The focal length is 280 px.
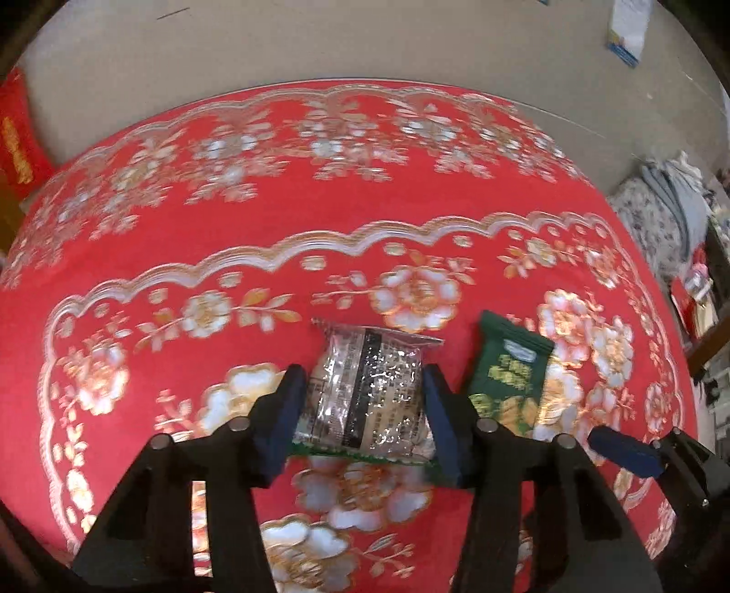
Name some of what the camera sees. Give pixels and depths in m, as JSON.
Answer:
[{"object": "red flowered counter", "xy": [183, 237], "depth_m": 0.157}]

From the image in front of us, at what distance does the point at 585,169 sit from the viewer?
1.870 ft

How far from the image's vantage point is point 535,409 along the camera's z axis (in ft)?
0.390

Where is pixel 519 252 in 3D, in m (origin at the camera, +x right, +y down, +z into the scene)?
(0.115, -0.036, 0.180)

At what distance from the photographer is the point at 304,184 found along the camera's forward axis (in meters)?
0.188

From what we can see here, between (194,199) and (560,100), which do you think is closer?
(194,199)

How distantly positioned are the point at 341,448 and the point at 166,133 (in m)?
0.356

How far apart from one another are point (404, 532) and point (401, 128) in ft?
1.041

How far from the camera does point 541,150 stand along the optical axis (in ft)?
0.908

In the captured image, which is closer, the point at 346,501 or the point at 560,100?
the point at 346,501

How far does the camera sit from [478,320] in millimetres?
151

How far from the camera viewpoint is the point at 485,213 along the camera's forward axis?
0.639 feet

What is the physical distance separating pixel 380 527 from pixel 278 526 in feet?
0.152

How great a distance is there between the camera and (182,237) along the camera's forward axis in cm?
15.7

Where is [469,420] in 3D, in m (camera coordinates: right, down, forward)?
(0.034, 0.038, 0.078)

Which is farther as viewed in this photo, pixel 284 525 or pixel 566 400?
pixel 566 400

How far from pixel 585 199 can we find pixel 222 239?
37.4 cm

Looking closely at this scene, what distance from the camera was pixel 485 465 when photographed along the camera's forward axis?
60 mm
